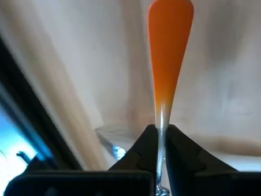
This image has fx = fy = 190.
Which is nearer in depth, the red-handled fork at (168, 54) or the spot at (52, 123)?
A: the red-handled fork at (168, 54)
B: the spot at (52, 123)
A
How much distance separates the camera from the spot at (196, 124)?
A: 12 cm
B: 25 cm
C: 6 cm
A
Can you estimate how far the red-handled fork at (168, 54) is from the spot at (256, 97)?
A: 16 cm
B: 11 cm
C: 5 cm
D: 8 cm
C
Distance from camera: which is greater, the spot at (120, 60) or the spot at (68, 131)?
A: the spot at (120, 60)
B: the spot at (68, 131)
B
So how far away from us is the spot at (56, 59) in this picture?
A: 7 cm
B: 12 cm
B
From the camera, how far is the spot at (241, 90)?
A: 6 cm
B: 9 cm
B
